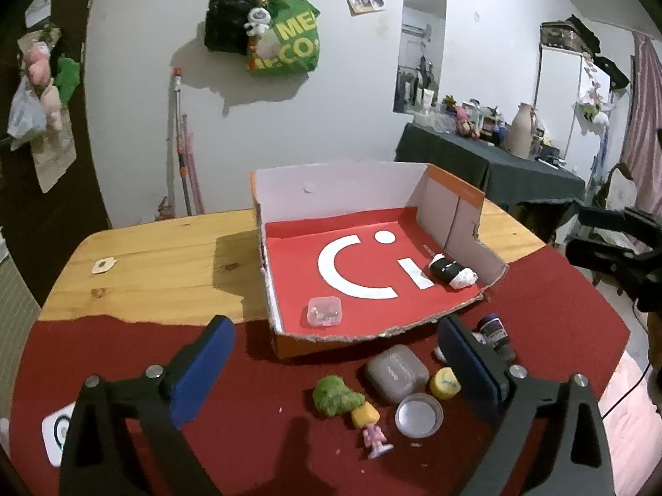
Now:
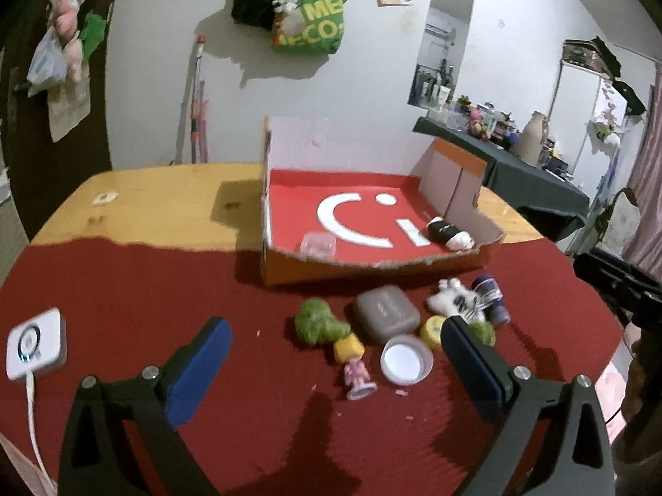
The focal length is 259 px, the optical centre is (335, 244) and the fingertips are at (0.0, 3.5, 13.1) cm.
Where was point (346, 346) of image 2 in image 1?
[363, 415]
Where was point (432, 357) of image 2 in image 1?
[442, 409]
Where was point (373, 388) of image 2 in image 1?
[391, 448]
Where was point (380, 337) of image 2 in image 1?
[393, 399]
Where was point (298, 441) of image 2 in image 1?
[330, 495]
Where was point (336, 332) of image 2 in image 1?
[352, 403]
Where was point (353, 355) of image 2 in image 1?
[370, 421]
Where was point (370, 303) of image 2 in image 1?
[381, 368]
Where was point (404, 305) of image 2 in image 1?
[413, 362]
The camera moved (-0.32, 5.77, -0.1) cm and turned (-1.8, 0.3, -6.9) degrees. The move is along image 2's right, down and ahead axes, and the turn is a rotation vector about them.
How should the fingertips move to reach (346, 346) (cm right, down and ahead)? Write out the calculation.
Match in image 1: (363, 415)
Lens distortion: too large to triangulate
Depth by eye ≈ 17.8 cm
Right of the camera ≈ 0.8 cm
Down from the camera ≈ 7.4 cm
Offset = (right, down, depth) − fingertips = (0.8, 7.4, 17.8) − (0.0, 3.5, 13.1) = (0.8, 3.9, 4.7) cm
Is that point where the fingertips would close? no
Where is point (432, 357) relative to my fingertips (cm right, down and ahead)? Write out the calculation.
Match in image 1: (442, 409)
Lens distortion: too large to triangulate
Depth by eye ≈ 18.1 cm
Right of the camera ≈ 7.7 cm
Down from the camera ≈ 9.0 cm
Offset = (right, down, depth) − fingertips = (7.7, 9.0, 18.1) − (0.0, 3.5, 13.1) = (7.7, 5.5, 5.0) cm
Is that point where the fingertips would close? no
